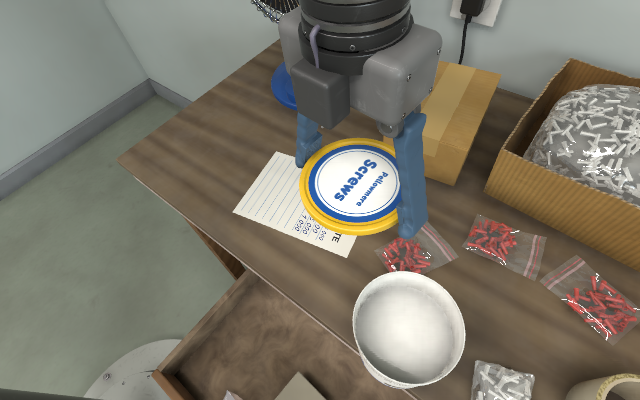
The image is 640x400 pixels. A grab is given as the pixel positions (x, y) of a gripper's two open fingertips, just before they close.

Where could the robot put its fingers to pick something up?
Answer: [[466, 224], [517, 258]]

